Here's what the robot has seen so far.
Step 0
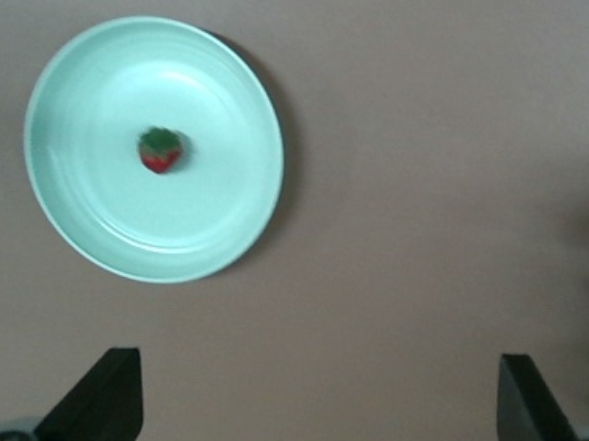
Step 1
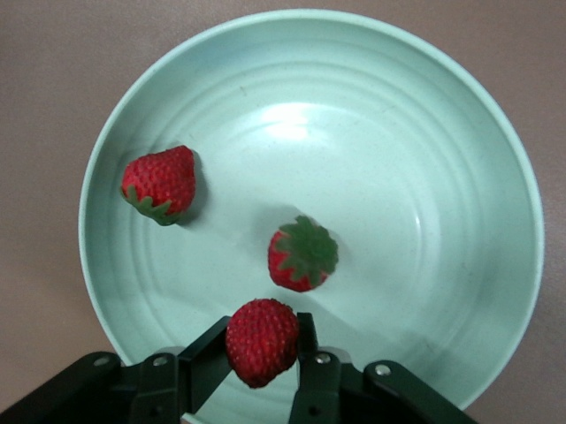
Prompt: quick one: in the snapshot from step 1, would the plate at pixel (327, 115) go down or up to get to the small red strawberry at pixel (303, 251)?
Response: Down.

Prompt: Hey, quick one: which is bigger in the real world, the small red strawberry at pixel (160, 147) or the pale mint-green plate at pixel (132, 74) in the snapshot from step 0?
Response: The pale mint-green plate.

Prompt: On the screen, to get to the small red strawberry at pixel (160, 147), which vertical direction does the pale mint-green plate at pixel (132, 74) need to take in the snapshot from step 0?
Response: Down.

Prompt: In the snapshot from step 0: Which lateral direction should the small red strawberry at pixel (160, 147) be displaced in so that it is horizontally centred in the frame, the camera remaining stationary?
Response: Right.

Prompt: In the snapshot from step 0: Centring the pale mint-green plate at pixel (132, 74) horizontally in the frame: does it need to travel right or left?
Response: Right.

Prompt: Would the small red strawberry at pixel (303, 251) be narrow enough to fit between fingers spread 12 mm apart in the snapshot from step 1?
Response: No.

